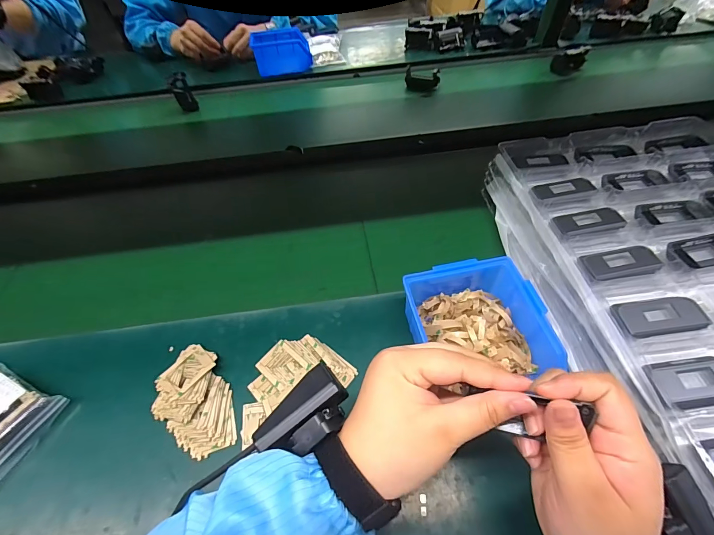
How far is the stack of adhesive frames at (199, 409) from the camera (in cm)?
35.2
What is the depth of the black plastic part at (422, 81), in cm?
75.8
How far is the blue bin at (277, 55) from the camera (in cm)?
84.7
